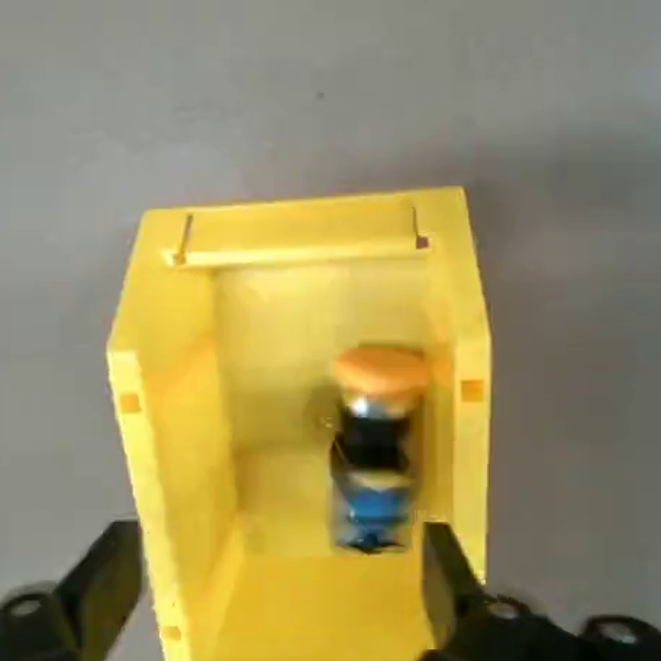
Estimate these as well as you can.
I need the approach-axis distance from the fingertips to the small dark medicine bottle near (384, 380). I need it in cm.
6.5 cm
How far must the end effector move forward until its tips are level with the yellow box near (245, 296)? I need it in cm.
8.6 cm
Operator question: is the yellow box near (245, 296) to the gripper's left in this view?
Yes
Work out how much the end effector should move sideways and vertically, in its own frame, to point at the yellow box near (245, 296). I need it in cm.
2.2 cm to the left; 6.5 cm up
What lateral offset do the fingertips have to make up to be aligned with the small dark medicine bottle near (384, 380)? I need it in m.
0.034 m to the right
